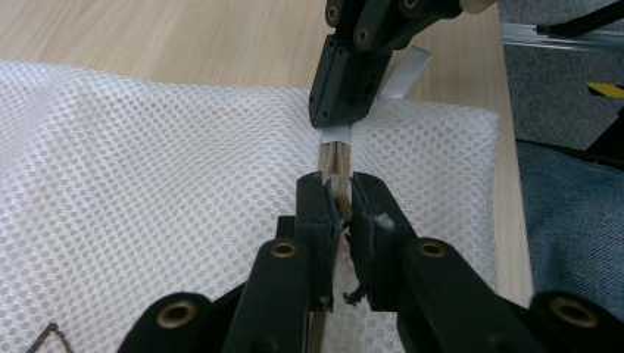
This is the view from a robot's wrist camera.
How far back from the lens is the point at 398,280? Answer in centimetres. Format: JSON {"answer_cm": 7.0}
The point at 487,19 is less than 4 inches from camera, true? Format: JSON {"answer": false}
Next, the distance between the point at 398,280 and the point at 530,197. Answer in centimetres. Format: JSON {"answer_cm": 15.5}
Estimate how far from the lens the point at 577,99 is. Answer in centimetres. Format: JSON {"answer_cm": 81.3}
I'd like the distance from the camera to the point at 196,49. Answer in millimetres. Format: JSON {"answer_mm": 180}
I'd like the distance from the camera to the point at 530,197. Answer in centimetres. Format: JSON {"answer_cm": 18.2}
